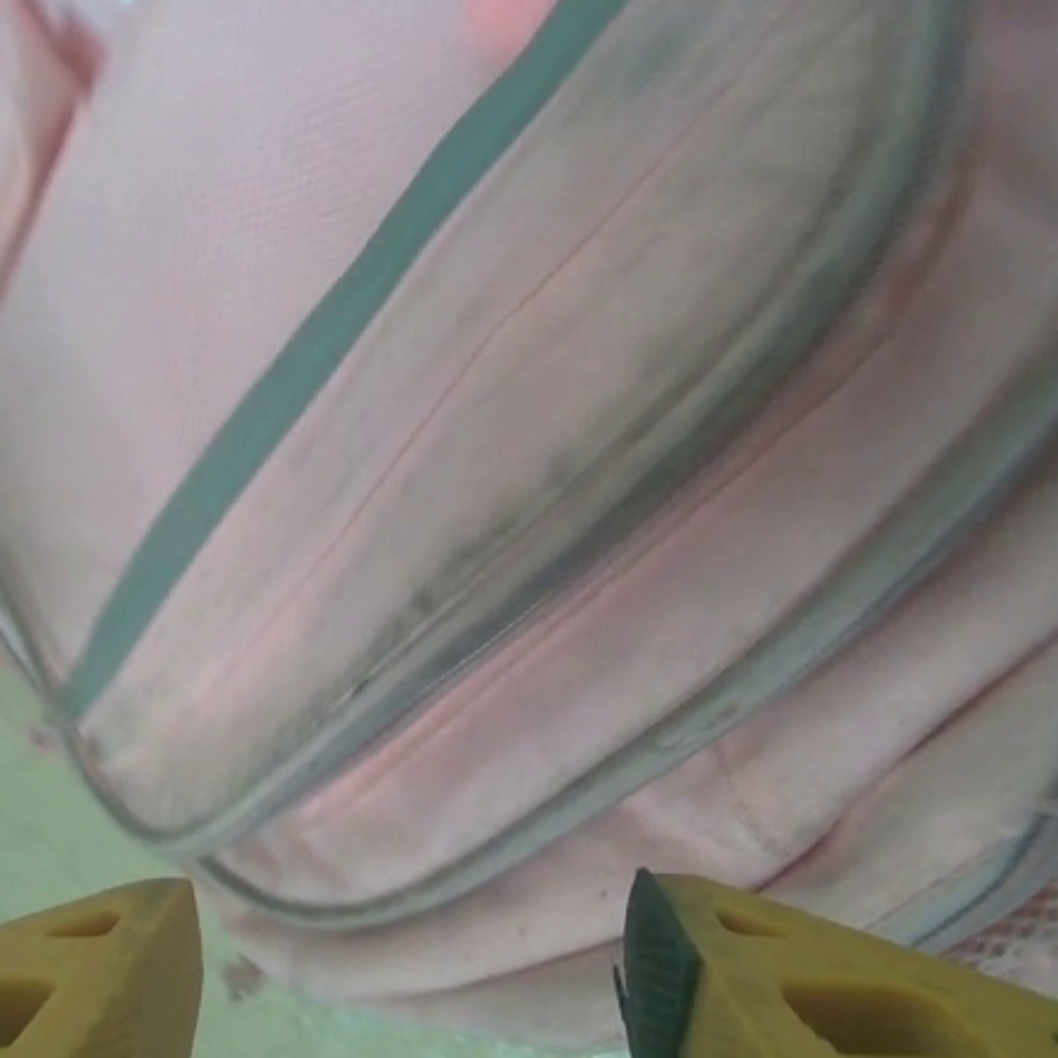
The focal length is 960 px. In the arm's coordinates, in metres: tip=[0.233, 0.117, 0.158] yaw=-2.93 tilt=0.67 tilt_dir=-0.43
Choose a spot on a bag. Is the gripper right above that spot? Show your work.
Bag: at (510, 454)
Where the gripper would land: (670, 749)
Offset right in the picture ≈ -0.022 m
Offset up in the picture ≈ 0.049 m
Picture right, in the arm's axes = (cos(yaw), sin(yaw)) = (cos(-2.93), sin(-2.93)) = (-0.978, -0.210)
Picture up, in the arm's axes = (-sin(yaw), cos(yaw)) = (0.210, -0.978)
Move = offset right * picture right + offset up * picture up = -0.022 * (-0.978, -0.210) + 0.049 * (0.210, -0.978) = (0.032, -0.043) m
New position = tip + move = (0.233, 0.117) + (0.032, -0.043) = (0.265, 0.074) m
Distance to move = sqrt(0.032^2 + (-0.043)^2) = 0.054 m
Lined up (within 0.02 m)? 0.054 >= 0.02, so no
